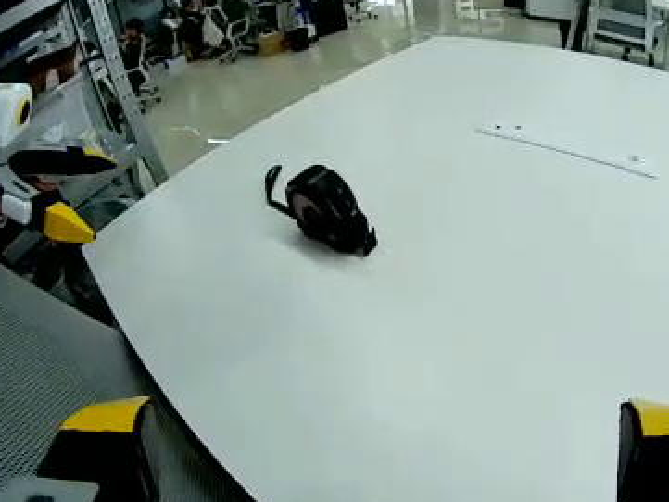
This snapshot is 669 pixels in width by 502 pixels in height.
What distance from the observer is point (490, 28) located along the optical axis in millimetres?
3968

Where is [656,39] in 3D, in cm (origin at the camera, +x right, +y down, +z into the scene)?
(238.9, -156.9, 188.7)

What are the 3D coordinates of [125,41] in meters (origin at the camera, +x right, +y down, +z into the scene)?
(-2.695, -2.503, 3.895)

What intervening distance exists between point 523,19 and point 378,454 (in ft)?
18.614

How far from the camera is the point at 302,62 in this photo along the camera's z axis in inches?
161.42

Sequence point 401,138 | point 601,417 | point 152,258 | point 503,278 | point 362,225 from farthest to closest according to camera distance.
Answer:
point 401,138 → point 152,258 → point 362,225 → point 503,278 → point 601,417

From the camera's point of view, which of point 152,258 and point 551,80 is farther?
point 551,80

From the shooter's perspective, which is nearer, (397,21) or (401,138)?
(401,138)

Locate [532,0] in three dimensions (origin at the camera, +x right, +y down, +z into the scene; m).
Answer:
(2.582, -3.343, 3.994)

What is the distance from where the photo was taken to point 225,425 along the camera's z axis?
0.311m

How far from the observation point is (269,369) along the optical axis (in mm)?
347

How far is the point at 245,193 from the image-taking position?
591 millimetres

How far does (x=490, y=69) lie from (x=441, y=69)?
118 mm

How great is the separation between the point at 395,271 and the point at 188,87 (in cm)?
493.8

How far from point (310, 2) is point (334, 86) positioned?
4.708 meters

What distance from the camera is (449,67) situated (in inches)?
33.33

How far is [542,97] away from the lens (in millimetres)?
643

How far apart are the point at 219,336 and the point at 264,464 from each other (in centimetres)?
14.9

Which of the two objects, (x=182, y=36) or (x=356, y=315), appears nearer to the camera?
(x=356, y=315)

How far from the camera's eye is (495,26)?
401.7 centimetres

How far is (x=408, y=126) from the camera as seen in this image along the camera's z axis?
2.107 ft

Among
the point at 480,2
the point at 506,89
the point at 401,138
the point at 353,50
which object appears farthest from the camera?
the point at 480,2

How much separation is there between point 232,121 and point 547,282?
127.99 inches
